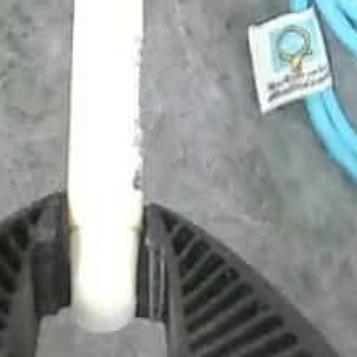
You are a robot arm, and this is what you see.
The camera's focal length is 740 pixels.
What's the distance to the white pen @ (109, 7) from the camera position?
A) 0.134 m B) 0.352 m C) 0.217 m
A)
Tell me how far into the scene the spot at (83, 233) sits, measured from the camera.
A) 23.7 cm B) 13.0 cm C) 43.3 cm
B)
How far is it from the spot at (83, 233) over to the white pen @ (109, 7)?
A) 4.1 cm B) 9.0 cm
A)
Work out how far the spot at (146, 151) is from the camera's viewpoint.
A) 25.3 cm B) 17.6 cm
A)
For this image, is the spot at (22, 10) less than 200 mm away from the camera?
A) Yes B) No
B)
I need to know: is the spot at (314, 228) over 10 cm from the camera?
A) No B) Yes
B)
